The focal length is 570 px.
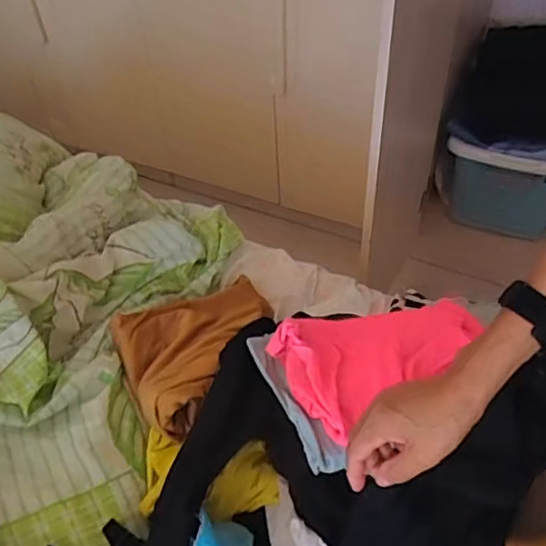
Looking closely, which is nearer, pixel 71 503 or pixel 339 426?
pixel 339 426

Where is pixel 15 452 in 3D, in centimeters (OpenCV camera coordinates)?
(-30.9, 21.5, 68.3)

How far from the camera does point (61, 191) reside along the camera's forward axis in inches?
43.54

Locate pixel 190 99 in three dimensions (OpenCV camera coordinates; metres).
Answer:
(-0.247, -0.520, 1.730)

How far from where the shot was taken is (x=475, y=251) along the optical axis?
158.6 cm

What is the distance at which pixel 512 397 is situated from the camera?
0.488 m

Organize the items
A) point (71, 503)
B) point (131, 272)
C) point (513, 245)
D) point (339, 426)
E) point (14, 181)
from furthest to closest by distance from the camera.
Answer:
point (513, 245), point (14, 181), point (131, 272), point (71, 503), point (339, 426)

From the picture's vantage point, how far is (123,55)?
1639mm

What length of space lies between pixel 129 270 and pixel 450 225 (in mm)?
983

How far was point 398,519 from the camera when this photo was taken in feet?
1.917

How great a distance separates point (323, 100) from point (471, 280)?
654 mm

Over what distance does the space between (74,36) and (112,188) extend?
0.889 m

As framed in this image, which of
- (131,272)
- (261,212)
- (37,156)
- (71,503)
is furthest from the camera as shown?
(261,212)

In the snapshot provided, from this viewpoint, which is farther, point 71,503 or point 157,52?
point 157,52

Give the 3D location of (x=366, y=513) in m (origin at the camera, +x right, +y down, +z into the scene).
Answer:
(0.097, 0.250, 0.591)

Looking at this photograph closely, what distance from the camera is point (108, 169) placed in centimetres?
96.3

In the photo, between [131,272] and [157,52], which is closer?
[131,272]

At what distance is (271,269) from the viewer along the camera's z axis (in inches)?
37.20

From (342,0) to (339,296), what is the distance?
1.963 feet

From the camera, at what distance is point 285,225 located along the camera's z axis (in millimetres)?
1805

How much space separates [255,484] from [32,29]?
151.8 centimetres

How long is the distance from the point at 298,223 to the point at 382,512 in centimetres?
122.4

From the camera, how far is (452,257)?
1.605m
